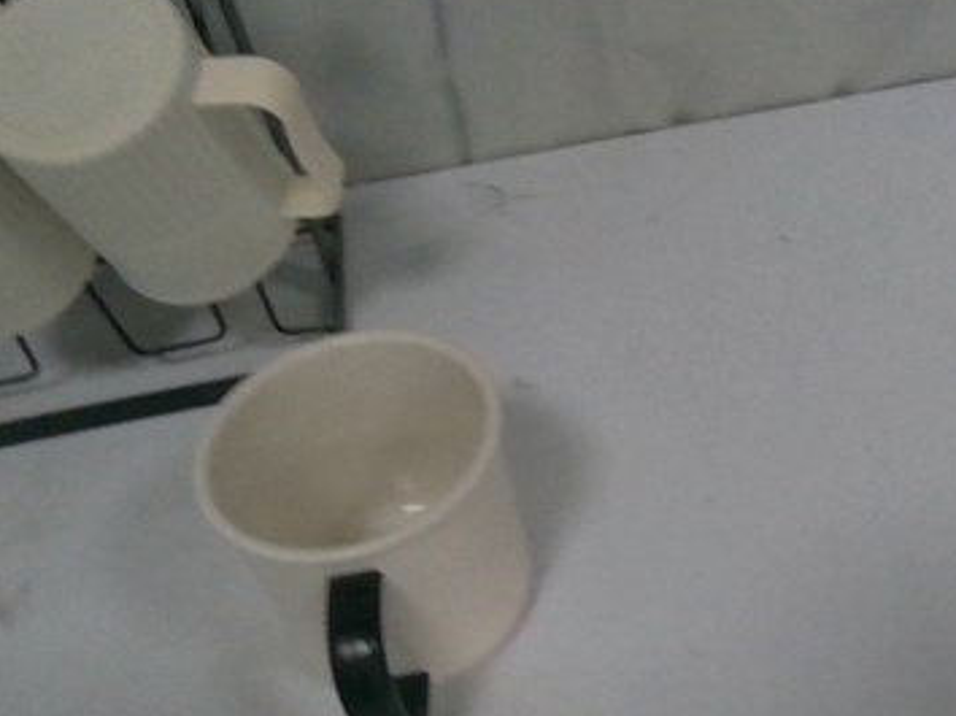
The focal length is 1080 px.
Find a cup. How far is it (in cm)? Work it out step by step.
Position in the image: (352, 468)
Opposite edges: (284, 356), (491, 653)
Span in the image = √((491 − 284)² + (653 − 356)²) = 362 px
True span ≈ 12.1 cm
Depth = focal length × true span / span in the image = 1080 × 12.1 / 362 = 36.1 cm
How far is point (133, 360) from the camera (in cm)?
49.2
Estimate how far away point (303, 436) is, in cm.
37.1
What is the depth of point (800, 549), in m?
0.39
